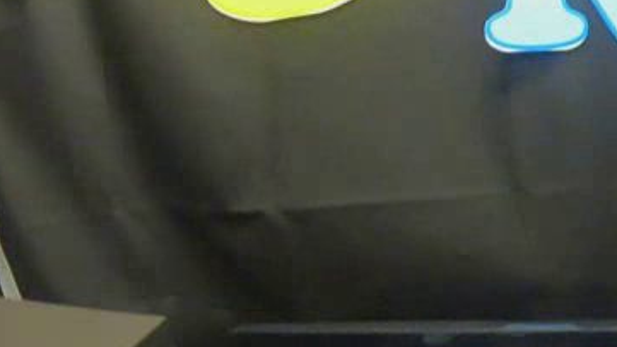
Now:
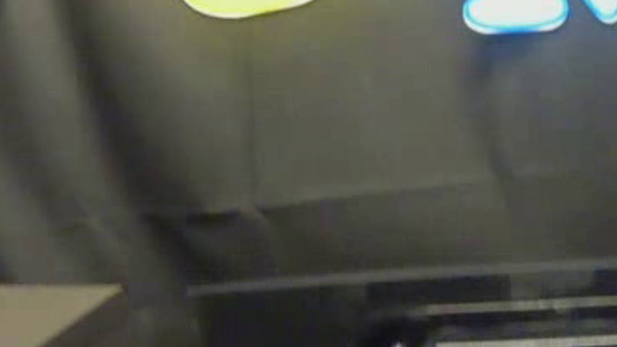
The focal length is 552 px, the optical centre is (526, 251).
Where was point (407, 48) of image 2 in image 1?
[429, 62]
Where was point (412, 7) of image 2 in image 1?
[435, 21]
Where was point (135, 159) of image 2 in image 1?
[162, 158]
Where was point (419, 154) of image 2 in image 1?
[438, 166]
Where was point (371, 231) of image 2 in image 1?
[390, 237]
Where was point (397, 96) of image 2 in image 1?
[419, 109]
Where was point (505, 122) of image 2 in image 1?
[522, 137]
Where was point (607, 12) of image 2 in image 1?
out of view
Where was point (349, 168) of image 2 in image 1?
[371, 176]
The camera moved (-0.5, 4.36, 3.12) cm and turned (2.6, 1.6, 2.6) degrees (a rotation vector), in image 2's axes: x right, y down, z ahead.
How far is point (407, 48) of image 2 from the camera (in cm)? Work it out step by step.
In image 1: (429, 62)
Lens distortion: too large to triangulate
Depth ≈ 56.9 cm
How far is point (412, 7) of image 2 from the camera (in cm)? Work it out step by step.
In image 1: (435, 21)
Lens distortion: too large to triangulate
Depth ≈ 55.9 cm
